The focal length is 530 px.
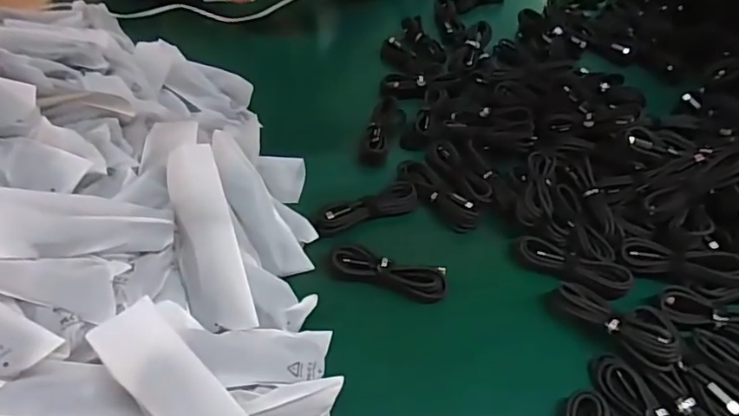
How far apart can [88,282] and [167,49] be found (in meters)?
0.38

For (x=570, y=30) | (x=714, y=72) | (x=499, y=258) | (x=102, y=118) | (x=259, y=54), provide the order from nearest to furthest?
(x=102, y=118) < (x=499, y=258) < (x=714, y=72) < (x=570, y=30) < (x=259, y=54)

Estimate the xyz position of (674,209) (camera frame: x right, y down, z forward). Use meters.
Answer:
(0.307, 0.001, 0.535)

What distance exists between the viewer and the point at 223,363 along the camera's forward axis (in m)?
0.41

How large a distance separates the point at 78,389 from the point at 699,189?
56.2cm

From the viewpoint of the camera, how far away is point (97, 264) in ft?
1.27

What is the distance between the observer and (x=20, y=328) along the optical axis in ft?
1.11

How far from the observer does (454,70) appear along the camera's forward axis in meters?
0.75

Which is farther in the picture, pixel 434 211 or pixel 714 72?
pixel 714 72

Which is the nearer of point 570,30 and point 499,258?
point 499,258

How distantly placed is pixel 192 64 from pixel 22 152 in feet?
1.00

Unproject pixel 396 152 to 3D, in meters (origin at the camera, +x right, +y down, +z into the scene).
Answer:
(0.034, -0.069, 0.663)

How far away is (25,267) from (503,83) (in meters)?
0.56

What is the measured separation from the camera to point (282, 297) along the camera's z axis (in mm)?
443

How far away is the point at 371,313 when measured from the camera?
533 mm

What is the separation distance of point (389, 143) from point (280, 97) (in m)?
0.46

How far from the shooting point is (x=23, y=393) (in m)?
0.34

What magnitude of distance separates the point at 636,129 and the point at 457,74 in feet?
0.82

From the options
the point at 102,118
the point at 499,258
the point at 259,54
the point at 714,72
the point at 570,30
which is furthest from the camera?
the point at 259,54

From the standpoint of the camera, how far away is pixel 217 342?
1.350 feet

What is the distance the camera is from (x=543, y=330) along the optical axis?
49.5cm

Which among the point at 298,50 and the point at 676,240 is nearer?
the point at 676,240

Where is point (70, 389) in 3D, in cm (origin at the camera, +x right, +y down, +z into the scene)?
(-19.7, 12.0, 35.0)
